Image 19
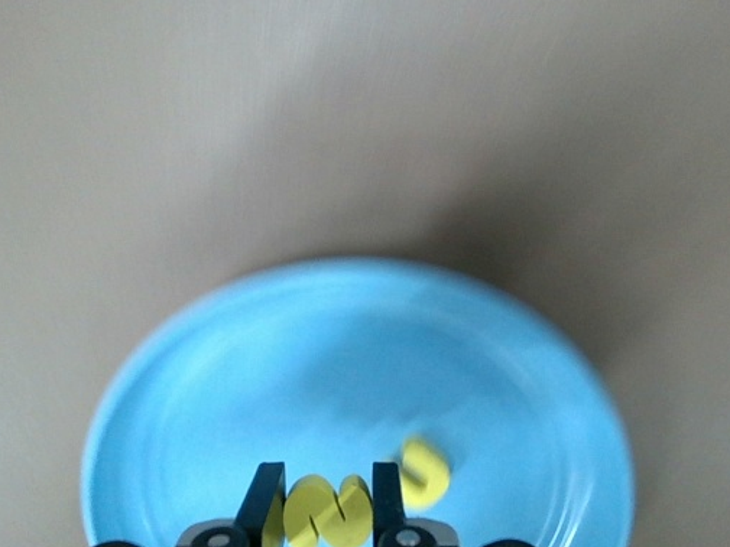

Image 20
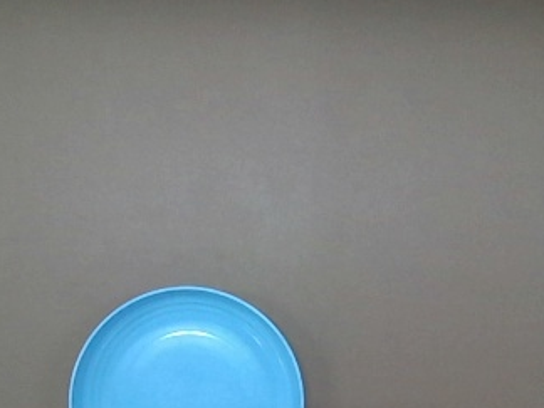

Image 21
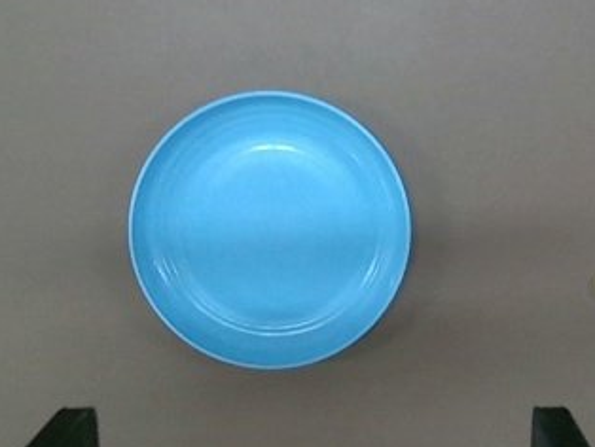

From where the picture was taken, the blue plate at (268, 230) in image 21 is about 21.2 inches away.
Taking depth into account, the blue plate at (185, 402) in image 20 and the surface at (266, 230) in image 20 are 6.5 inches apart.
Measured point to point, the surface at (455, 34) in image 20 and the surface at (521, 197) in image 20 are 6.1 inches apart.
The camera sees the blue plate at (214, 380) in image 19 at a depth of 7.9 inches.
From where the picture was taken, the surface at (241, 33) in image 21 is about 20.5 inches away.
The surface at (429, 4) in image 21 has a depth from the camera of 20.0 inches.
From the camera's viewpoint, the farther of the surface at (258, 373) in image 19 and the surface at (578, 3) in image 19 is the surface at (258, 373) in image 19.
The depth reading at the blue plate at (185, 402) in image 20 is 21.5 inches.
